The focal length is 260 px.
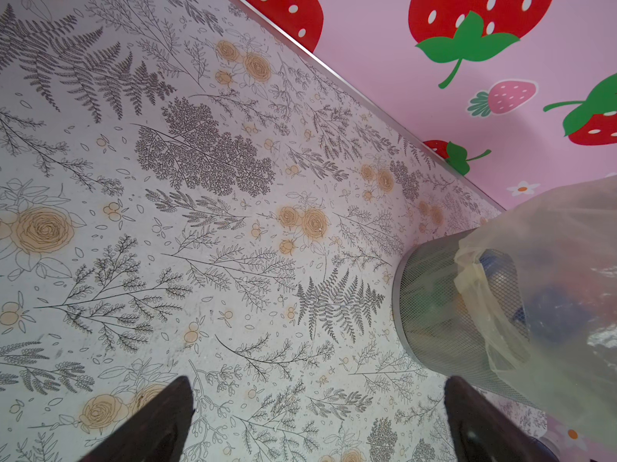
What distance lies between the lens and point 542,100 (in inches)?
16.01

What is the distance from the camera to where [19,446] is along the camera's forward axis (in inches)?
8.35

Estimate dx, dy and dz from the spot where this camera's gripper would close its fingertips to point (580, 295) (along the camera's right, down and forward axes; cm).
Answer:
(19.8, -0.9, 8.7)

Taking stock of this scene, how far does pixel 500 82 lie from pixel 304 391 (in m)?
0.519

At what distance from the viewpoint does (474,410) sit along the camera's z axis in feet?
0.239

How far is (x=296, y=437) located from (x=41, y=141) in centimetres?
39.1

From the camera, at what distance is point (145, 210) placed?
28.2cm

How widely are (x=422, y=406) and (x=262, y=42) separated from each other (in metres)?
0.576

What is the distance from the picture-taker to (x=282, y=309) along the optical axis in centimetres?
32.6

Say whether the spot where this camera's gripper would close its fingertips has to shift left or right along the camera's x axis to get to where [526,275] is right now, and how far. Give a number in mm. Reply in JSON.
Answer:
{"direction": "right", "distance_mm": 179}

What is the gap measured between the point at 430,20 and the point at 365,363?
18.15 inches

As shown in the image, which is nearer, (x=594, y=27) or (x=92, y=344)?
(x=92, y=344)

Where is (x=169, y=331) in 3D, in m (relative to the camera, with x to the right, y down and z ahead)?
(-0.141, 0.097, 0.270)

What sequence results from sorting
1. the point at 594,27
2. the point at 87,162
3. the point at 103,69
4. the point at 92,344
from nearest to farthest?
the point at 92,344 < the point at 87,162 < the point at 103,69 < the point at 594,27

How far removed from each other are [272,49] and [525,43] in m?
0.351

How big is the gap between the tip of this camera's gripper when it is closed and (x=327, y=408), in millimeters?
287

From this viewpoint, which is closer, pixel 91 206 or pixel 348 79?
pixel 91 206

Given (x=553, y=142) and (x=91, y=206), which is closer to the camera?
(x=91, y=206)

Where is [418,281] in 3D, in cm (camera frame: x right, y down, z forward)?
(16.3, 7.1, 37.2)

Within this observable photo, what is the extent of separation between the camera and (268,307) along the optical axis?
0.319m

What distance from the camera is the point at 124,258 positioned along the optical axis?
26.6cm

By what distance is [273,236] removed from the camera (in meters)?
0.338

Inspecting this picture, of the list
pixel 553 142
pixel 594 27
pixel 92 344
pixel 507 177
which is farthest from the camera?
pixel 507 177

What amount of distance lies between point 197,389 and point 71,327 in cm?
12.6

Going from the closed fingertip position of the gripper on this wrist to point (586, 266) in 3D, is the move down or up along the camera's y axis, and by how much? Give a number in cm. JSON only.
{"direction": "up", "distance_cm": 2.9}

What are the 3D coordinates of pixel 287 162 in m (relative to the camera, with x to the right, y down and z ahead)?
(-0.029, -0.088, 0.367)

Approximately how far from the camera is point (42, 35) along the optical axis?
10.71 inches
